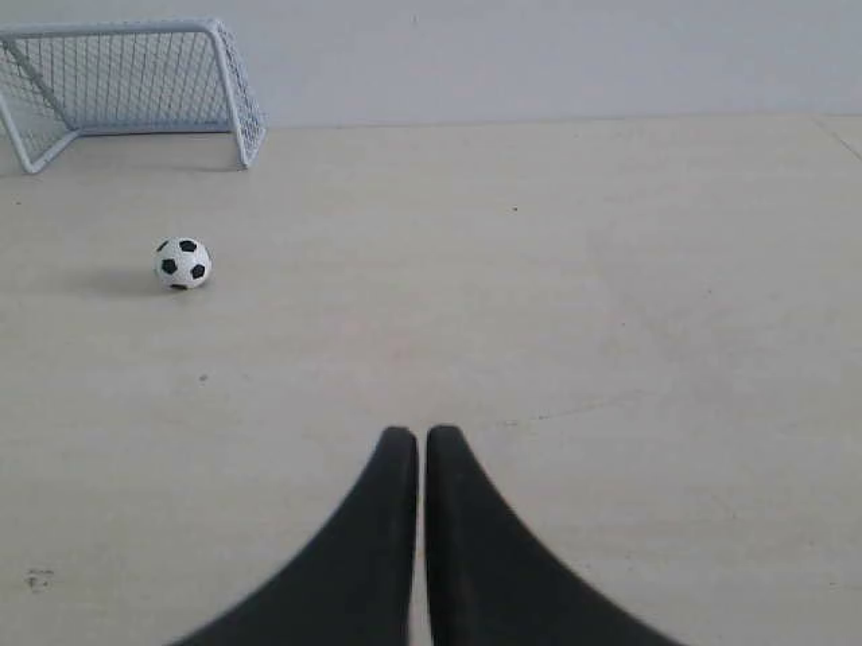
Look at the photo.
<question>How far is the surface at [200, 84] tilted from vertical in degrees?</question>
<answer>10°</answer>
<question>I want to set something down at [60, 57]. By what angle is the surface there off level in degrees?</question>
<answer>63°</answer>
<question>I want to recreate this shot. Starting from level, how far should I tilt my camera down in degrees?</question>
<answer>40°</answer>
